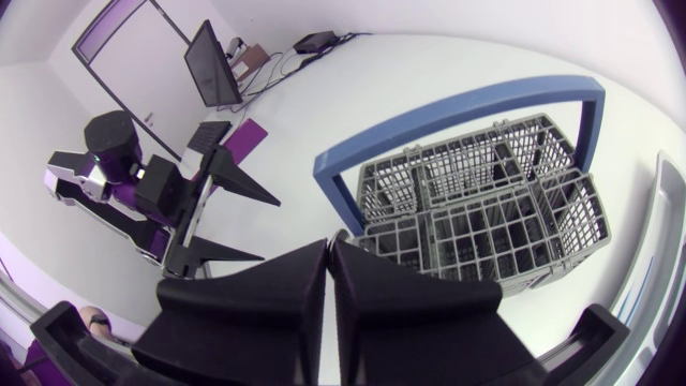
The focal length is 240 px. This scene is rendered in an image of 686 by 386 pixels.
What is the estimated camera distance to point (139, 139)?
2.06 m

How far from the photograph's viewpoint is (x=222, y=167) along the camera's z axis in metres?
0.24

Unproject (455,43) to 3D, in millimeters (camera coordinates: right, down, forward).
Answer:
(332, -374, 528)

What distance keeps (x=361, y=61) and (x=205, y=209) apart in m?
0.66

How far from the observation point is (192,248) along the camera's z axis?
0.667 feet

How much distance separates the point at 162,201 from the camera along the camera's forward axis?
0.585ft

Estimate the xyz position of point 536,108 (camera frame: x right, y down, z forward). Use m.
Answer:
(0.352, -0.124, 0.299)

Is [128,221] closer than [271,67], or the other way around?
[128,221]

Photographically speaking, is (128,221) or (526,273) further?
(128,221)

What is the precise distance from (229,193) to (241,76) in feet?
6.11

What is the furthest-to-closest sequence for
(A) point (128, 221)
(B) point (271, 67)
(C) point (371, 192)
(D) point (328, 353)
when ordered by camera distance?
(B) point (271, 67)
(A) point (128, 221)
(D) point (328, 353)
(C) point (371, 192)

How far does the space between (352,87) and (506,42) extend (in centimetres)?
44.8

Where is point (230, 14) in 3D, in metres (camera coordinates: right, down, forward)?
(-0.961, -1.563, 1.753)

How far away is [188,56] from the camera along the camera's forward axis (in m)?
1.07

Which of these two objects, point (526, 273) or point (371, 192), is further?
point (371, 192)

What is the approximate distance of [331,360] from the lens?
0.818ft

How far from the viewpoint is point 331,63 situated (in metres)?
0.81

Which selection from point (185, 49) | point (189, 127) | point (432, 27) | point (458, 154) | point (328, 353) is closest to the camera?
point (458, 154)

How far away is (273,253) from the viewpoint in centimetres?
41.0

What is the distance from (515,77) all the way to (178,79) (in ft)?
9.07

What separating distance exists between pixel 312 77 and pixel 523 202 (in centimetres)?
79.6

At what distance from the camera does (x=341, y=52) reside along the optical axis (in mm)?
850

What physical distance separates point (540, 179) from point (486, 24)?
542 millimetres
